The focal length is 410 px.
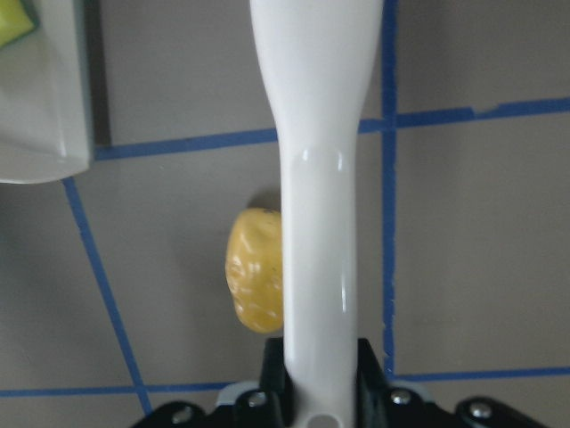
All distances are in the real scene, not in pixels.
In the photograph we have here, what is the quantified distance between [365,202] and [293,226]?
18.9 cm

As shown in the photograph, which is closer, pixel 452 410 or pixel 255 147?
pixel 255 147

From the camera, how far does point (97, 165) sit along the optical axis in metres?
0.299

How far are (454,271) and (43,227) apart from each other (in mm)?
329

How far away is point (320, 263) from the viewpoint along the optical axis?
0.417 ft

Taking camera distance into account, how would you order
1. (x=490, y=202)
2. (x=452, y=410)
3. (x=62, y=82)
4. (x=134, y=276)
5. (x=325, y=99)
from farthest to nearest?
1. (x=452, y=410)
2. (x=134, y=276)
3. (x=490, y=202)
4. (x=62, y=82)
5. (x=325, y=99)

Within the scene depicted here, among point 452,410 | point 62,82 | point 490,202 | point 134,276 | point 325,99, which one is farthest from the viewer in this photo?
point 452,410

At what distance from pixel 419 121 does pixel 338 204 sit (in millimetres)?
182

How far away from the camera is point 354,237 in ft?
0.440

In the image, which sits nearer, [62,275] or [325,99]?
[325,99]

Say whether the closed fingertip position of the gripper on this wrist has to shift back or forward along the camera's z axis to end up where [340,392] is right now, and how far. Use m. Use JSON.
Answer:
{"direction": "back", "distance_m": 0.029}

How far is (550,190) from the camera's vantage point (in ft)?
0.992

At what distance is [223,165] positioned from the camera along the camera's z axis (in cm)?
29.8

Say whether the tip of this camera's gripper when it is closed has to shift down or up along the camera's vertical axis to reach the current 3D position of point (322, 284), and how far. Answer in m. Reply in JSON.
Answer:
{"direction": "up", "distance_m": 0.036}

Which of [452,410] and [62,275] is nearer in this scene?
[62,275]

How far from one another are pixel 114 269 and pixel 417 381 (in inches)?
11.48

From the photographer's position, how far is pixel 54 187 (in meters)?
0.308

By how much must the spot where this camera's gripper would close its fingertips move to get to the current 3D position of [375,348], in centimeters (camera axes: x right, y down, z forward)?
(6.8, 6.2, 21.2)

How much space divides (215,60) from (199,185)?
89 mm

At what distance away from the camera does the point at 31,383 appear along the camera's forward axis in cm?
40.1

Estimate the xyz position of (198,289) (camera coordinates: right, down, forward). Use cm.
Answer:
(-7.4, 6.2, 34.7)

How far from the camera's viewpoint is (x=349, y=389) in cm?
13.3

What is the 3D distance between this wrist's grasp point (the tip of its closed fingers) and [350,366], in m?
0.030

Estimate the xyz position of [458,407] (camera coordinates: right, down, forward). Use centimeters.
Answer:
(4.5, 5.1, 10.9)

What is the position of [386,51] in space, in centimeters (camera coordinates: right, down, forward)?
(6.4, -10.4, 26.2)

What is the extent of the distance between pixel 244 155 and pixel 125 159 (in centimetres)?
8.6

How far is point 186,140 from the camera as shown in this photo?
29.0 cm
